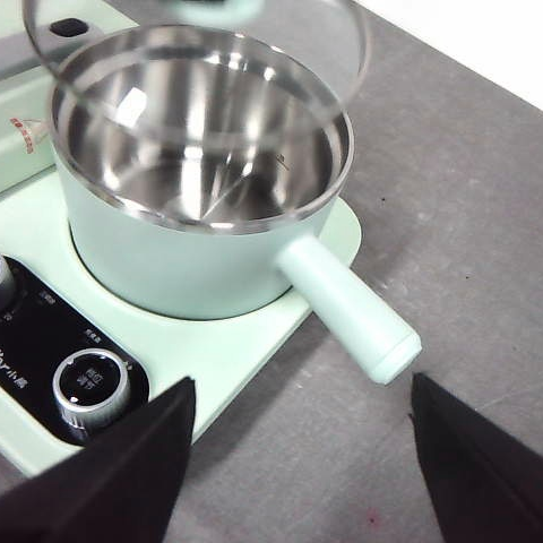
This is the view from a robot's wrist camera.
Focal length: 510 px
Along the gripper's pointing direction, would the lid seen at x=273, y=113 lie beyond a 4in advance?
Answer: Yes.
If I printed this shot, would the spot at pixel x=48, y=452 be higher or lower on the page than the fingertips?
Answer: In the shot, the spot at pixel x=48, y=452 appears lower than the fingertips.
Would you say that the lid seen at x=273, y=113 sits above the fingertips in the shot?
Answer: Yes.
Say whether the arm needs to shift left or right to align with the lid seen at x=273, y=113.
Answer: Pretty sure it's left.
